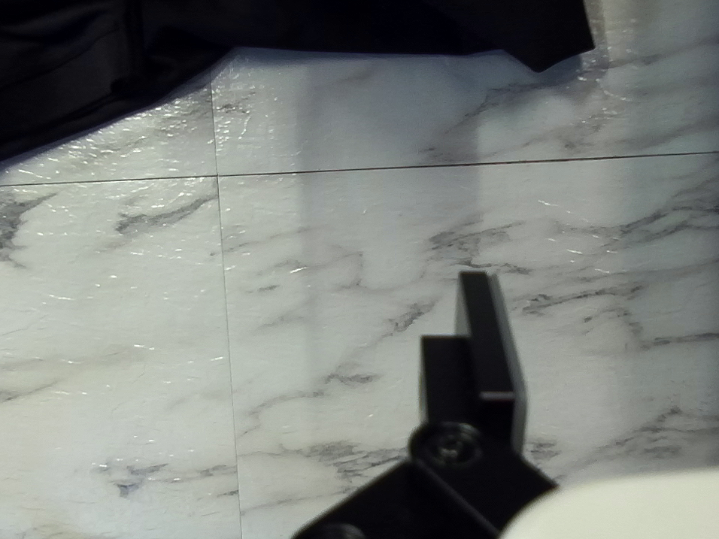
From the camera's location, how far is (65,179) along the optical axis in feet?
1.686

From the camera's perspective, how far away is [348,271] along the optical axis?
490mm

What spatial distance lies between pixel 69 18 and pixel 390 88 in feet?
0.639

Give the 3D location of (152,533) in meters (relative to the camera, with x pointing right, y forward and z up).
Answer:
(-0.138, 0.533, -0.177)

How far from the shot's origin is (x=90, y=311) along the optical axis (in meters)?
0.522

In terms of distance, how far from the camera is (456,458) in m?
0.099

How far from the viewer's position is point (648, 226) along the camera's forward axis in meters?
0.458

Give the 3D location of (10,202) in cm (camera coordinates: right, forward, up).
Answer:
(-22.4, 52.2, 4.3)

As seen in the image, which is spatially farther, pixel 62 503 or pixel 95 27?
pixel 62 503

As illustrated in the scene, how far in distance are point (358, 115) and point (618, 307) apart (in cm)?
19.3

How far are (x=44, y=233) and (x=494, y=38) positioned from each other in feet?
1.010

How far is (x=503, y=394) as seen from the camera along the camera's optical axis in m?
0.106

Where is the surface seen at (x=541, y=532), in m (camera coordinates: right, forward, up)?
(0.017, 0.071, -0.024)

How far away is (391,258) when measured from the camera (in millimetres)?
485

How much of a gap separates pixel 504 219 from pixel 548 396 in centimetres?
11.2

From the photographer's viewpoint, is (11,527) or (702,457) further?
(11,527)

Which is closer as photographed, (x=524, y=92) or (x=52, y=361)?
(x=524, y=92)

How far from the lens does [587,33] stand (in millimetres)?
447

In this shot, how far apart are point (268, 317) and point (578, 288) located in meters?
0.192

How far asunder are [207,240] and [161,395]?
4.21 inches

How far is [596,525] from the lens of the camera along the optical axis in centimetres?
7.1
